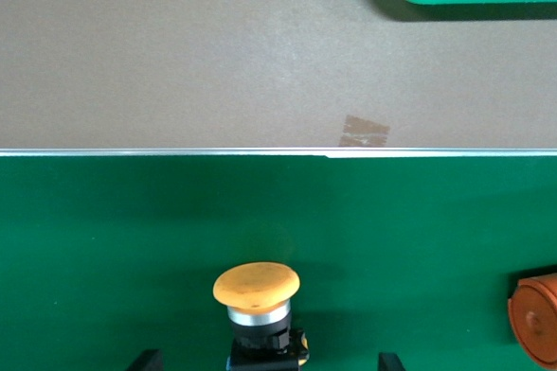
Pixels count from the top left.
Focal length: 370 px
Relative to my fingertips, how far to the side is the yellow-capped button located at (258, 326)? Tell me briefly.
About 0.6 cm to the left.

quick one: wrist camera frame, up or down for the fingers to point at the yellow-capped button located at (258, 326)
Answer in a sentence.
The answer is up.

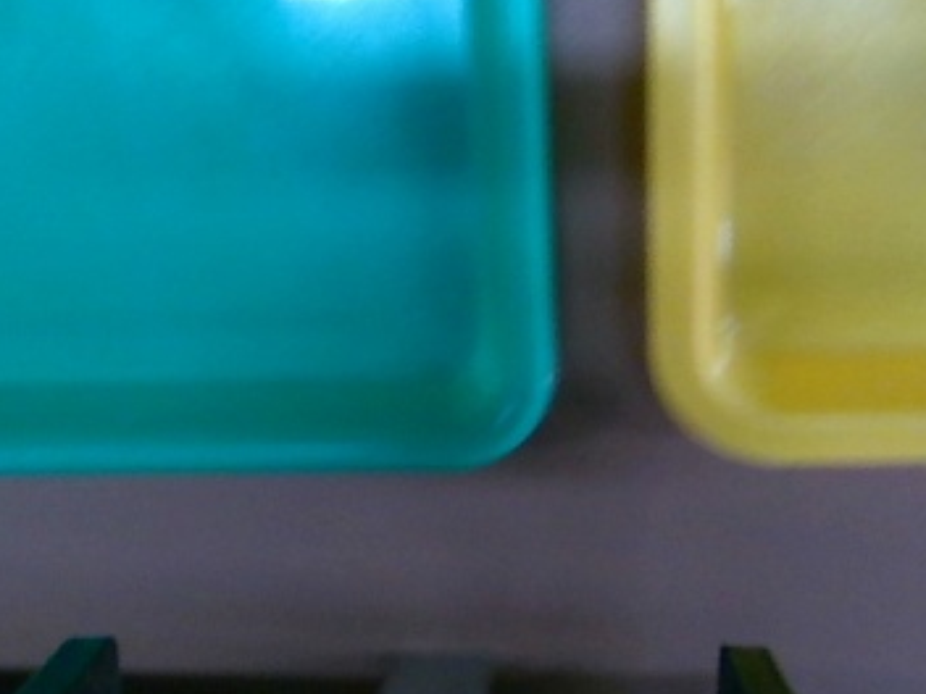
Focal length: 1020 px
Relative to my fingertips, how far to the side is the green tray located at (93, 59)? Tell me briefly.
About 10.2 cm to the left.

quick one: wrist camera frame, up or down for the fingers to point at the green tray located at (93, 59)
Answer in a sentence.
The answer is up.

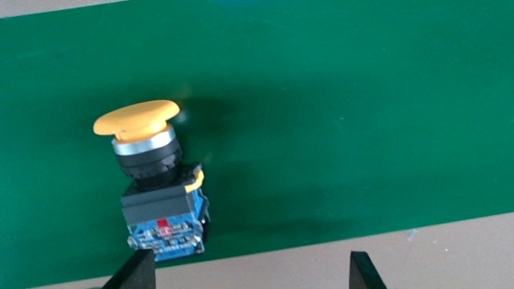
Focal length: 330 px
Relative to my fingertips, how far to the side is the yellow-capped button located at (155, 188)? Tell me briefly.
About 4.3 cm to the left.

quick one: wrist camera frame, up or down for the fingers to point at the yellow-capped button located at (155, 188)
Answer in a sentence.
The answer is up.

